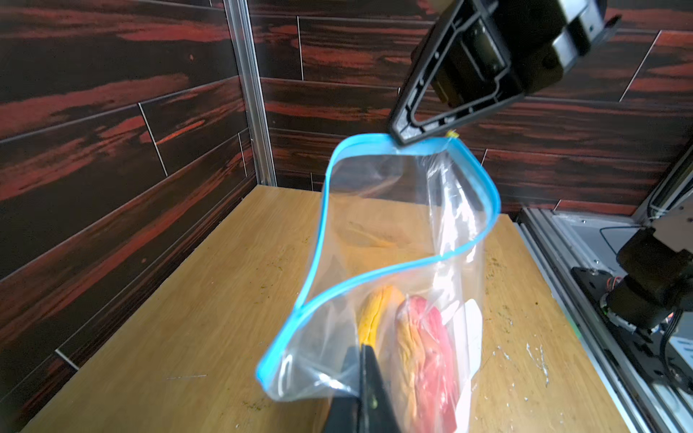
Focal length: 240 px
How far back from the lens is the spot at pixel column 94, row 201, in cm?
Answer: About 30.4 centimeters from the camera.
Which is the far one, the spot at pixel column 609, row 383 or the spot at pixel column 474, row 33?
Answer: Looks like the spot at pixel column 609, row 383.
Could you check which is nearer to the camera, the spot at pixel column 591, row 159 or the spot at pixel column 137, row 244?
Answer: That's the spot at pixel column 137, row 244.
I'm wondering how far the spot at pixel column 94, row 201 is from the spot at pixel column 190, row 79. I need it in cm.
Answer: Roughly 24.5 centimeters.
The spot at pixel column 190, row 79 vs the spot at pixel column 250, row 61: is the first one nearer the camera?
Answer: yes
